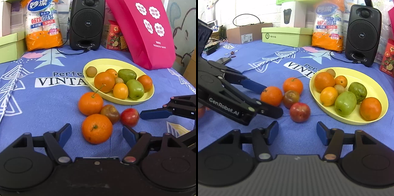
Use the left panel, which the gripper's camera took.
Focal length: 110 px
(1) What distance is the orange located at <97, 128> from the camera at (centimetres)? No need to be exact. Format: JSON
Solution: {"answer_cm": 14}
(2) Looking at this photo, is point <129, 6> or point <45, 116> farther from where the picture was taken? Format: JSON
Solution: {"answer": "point <129, 6>"}
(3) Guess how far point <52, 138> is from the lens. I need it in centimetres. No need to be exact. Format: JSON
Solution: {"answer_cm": 9}
